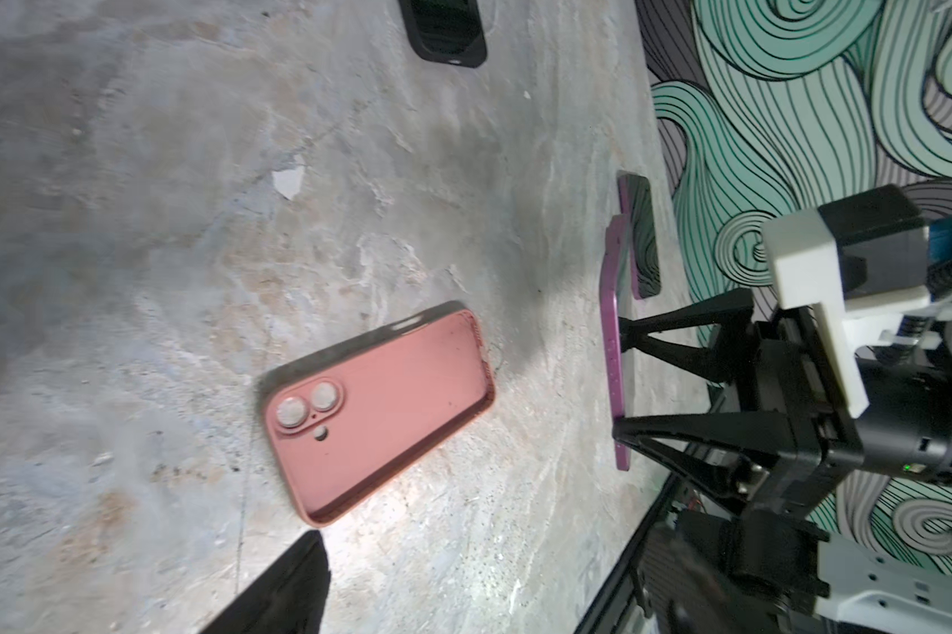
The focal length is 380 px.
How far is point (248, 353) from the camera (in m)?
0.190
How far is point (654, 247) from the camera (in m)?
0.508
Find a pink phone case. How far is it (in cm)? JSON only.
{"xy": [390, 400], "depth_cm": 23.9}
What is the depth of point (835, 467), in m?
0.168
